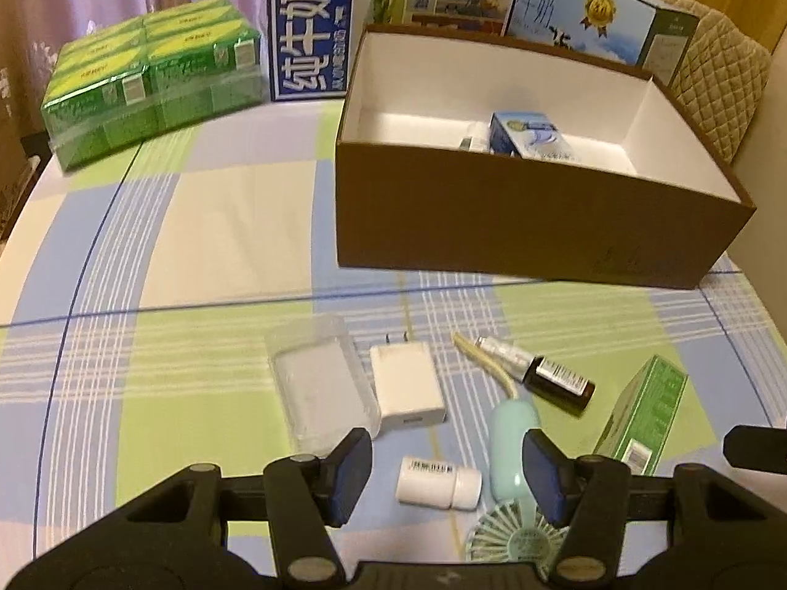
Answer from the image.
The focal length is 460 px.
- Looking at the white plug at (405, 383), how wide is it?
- Around 3.9 cm.
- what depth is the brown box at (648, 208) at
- Around 31.8 cm.
